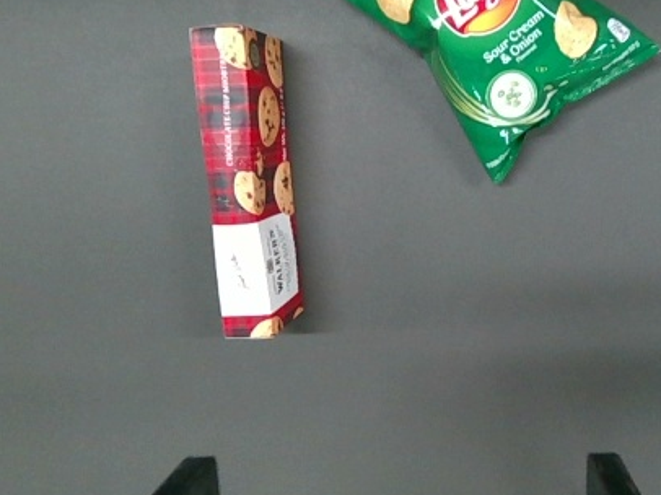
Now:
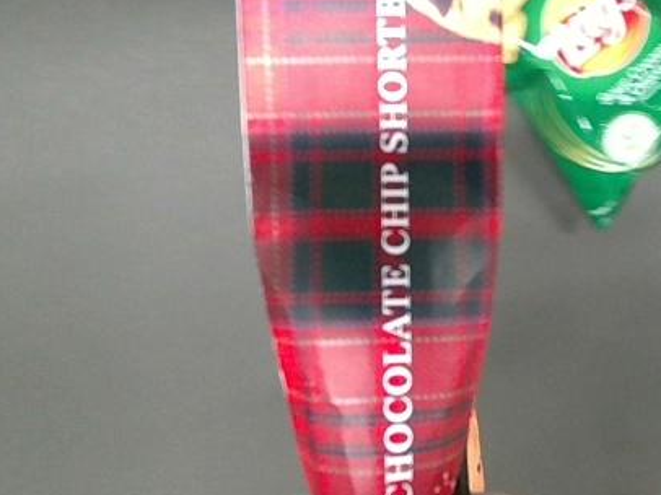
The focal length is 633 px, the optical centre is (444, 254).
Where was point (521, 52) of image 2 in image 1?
[414, 13]
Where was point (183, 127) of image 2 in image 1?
[143, 70]
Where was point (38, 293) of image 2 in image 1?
[15, 205]
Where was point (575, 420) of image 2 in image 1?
[474, 362]
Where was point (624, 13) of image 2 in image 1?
out of view
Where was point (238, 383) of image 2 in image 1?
[177, 298]
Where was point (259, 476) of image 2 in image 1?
[190, 385]
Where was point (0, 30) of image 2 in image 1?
out of view
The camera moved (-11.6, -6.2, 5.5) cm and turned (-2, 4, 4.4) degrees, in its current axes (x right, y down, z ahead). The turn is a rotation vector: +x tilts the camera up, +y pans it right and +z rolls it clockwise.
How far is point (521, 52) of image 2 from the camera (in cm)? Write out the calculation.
In image 1: (414, 13)
Lens distortion: small
Corrected for the turn = (414, 13) rotated by (2, -4, -4.4) degrees = (349, -10)
Shift in x = 349 - 521 = -172 px
Pixels from centre = 349 - 444 = -95 px
Depth = (focal length * move right - pixels from centre * move ahead) / shift = (633 * (-11.6) - (-95) * 5.5) / (-172) = (-7342.8 - (-522.5)) / (-172) = -6820.3 / (-172) = 39.7 cm
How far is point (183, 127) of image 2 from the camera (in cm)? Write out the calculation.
In image 1: (143, 70)
Lens distortion: small
Corrected for the turn = (143, 70) rotated by (2, -4, -4.4) degrees = (68, 65)
Shift in x = 68 - 183 = -115 px
Pixels from centre = 68 - 444 = -376 px
Depth = (focal length * move right - pixels from centre * move ahead) / shift = (633 * (-11.6) - (-376) * 5.5) / (-115) = (-7342.8 - (-2068)) / (-115) = -5274.8 / (-115) = 45.9 cm
